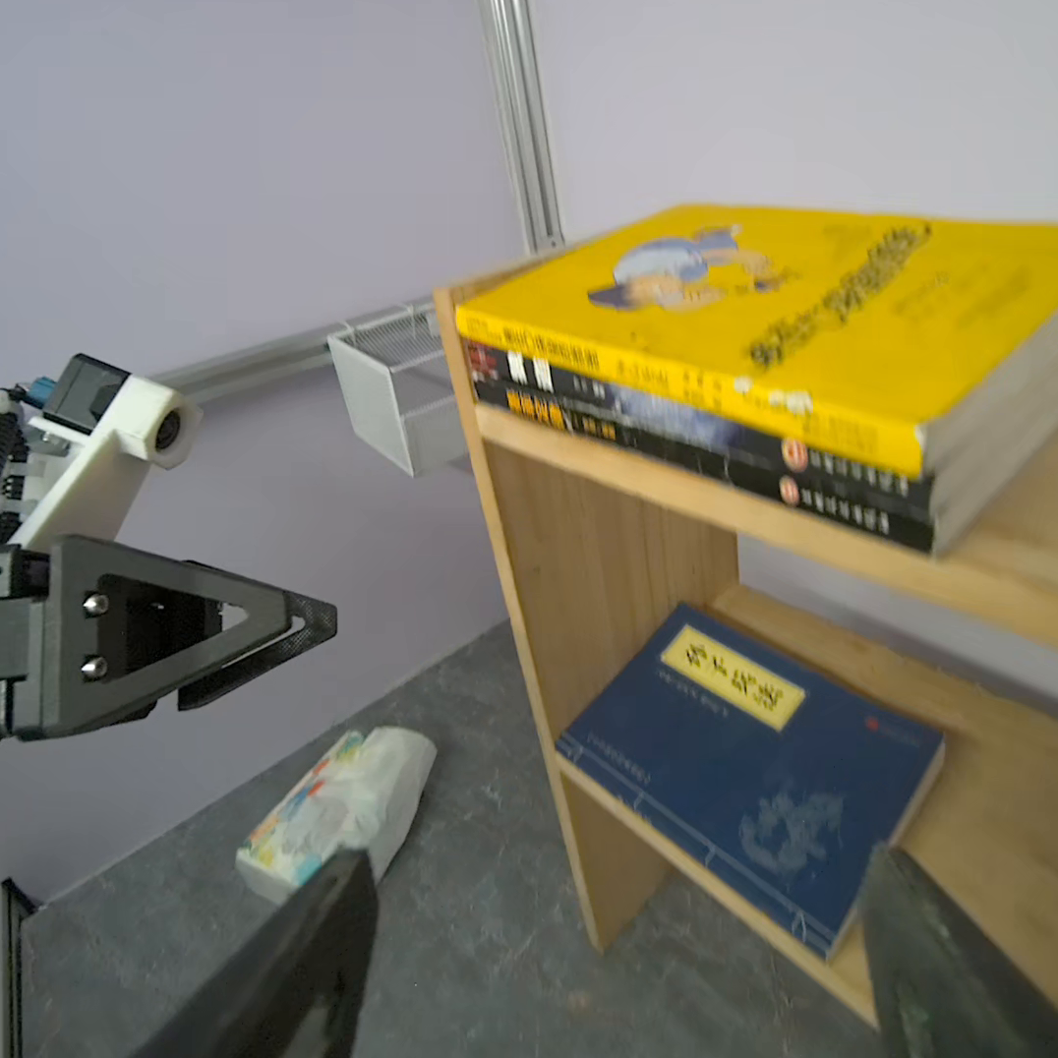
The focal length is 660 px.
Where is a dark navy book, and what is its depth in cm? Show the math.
Location: (778, 774)
Edges: (689, 854), (820, 675)
Size in pixels = √((820 - 689)² + (854 - 675)²) = 222 px
Actual size ≈ 12.9 cm
Distance from the camera = focal length × actual size / size in pixels = 660 × 12.9 / 222 = 38.4 cm
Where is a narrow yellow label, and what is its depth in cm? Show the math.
Location: (693, 656)
Edges: (673, 642), (793, 712)
Size in pixels = √((793 - 673)² + (712 - 642)²) = 139 px
Actual size ≈ 8.9 cm
Distance from the camera = focal length × actual size / size in pixels = 660 × 8.9 / 139 = 42.3 cm
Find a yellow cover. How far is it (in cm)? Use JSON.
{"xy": [824, 327], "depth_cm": 19.9}
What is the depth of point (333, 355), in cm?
67.2
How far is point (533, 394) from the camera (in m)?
0.272
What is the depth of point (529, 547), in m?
0.354
